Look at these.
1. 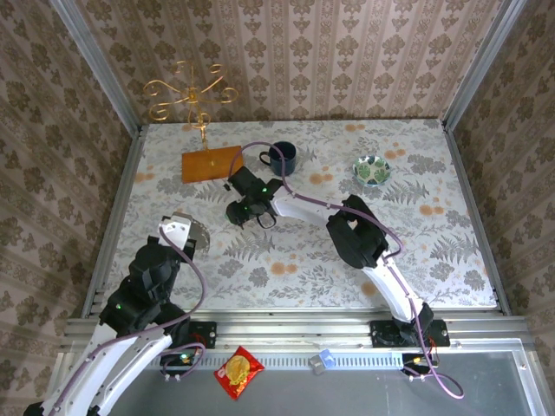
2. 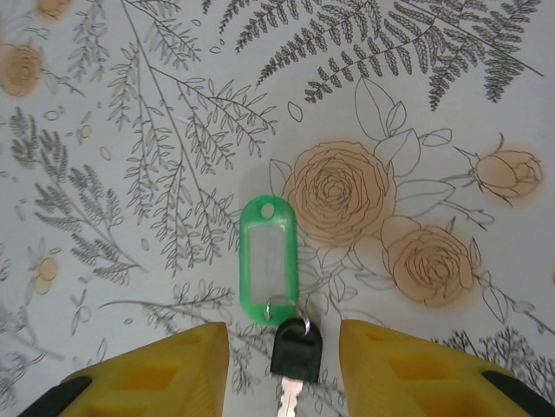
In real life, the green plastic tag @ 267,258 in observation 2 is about 1.9 inches long.
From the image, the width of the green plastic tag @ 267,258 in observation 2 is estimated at 0.9 inches.
